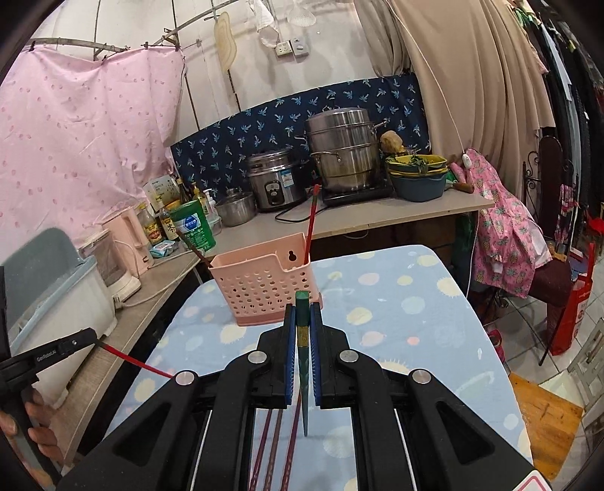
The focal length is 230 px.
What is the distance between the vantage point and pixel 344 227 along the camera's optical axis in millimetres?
715

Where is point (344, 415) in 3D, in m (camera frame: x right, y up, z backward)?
(0.054, -0.212, -0.251)

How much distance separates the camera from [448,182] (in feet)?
2.78

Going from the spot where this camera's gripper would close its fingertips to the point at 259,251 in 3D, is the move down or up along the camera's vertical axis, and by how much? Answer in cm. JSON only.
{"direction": "up", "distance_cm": 4.1}

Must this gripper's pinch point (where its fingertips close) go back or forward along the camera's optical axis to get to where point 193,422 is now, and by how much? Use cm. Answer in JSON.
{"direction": "back", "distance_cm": 8.0}

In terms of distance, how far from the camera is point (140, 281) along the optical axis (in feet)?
2.20

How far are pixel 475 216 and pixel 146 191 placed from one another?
1.56 metres

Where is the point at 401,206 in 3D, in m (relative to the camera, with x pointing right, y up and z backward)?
(0.343, 0.166, -0.763)

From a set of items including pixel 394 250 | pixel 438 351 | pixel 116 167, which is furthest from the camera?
pixel 116 167

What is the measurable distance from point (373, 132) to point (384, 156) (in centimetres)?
17.0

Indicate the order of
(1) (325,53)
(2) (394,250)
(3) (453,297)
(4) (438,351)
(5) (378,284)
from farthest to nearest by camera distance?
(1) (325,53) > (2) (394,250) > (5) (378,284) > (3) (453,297) > (4) (438,351)

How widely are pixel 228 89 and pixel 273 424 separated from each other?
4.923 ft

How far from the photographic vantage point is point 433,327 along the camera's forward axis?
1.088 ft

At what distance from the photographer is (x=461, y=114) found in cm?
80.3

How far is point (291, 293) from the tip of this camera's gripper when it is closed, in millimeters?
307

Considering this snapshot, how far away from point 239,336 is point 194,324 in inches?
5.78

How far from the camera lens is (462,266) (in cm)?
86.4

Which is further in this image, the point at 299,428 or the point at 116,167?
the point at 116,167

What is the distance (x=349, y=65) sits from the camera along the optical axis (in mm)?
983

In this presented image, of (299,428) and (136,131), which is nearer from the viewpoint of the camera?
(299,428)

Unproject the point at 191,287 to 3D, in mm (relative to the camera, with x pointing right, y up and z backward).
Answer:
(-395, -117, -756)

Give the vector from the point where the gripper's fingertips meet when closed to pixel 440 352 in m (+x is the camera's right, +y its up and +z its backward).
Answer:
(0.204, -0.111, -0.157)

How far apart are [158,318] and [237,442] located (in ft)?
2.21

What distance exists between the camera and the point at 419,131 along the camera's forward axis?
932mm

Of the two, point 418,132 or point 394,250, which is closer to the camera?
point 394,250

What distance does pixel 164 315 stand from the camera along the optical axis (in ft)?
1.92

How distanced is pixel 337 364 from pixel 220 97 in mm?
1491
